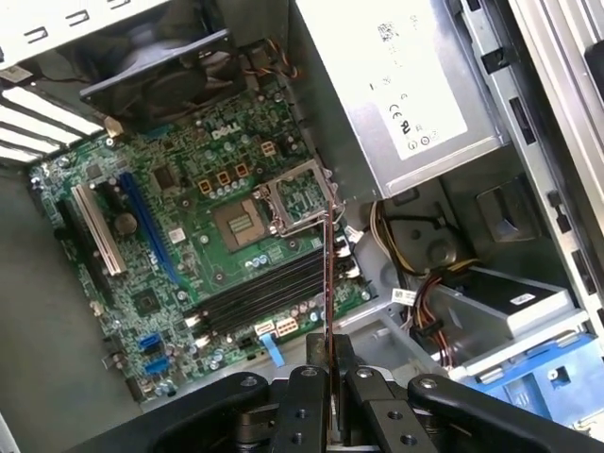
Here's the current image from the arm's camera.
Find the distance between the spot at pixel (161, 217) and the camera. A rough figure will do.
35 cm

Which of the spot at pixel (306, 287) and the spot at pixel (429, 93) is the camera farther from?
The spot at pixel (306, 287)

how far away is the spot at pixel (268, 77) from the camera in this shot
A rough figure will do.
34 cm

